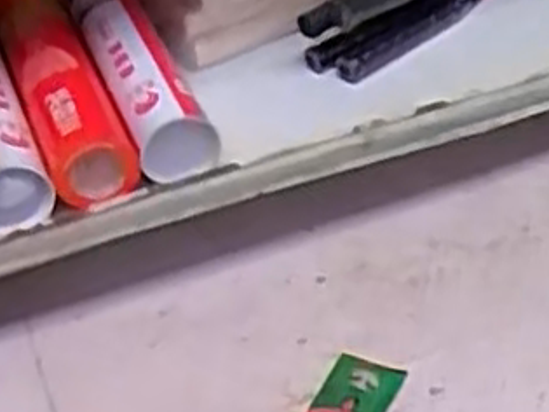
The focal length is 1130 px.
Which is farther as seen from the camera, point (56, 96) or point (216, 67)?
point (216, 67)

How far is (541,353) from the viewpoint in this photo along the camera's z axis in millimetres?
897

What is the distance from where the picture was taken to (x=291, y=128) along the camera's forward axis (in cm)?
108.0

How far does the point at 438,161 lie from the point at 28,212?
372 millimetres

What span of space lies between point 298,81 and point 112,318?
27.1 centimetres

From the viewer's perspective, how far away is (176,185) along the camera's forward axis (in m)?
0.909

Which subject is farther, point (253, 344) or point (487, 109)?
point (487, 109)

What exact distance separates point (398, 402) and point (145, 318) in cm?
21.2

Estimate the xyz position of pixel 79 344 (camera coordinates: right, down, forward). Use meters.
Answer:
(-0.152, 0.109, 0.925)

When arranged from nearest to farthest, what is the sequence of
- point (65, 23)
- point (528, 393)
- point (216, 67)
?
point (528, 393)
point (65, 23)
point (216, 67)

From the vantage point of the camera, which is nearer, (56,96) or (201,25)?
(56,96)

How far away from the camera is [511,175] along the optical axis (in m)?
1.076

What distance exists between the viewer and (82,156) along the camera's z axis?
869mm

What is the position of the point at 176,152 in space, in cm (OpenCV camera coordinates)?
(-7.6, -4.2, 90.0)

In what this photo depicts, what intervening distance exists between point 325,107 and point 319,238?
0.121m

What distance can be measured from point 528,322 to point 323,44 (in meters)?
0.307

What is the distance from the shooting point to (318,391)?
892 millimetres

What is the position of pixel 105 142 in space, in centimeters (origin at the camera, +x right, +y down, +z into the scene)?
(-12.6, -4.8, 87.1)

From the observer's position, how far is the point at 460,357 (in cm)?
89.0

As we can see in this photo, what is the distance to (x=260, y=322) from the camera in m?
0.934

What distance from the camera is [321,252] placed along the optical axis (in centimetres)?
100.4

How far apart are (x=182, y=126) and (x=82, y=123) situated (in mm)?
74

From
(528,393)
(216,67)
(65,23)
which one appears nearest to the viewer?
(528,393)
